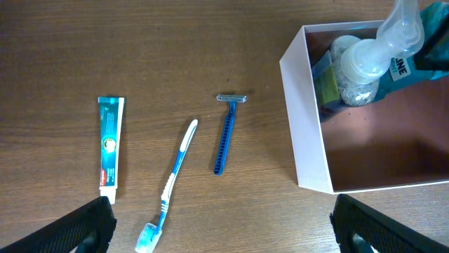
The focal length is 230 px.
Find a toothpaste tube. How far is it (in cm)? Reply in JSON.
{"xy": [111, 105], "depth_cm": 31.7}
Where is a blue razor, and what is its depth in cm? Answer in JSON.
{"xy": [233, 98], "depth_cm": 32.9}
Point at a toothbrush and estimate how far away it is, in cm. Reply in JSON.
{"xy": [151, 232], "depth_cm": 29.0}
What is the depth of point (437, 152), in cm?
30.9
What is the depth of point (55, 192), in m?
0.302
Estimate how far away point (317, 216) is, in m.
0.315
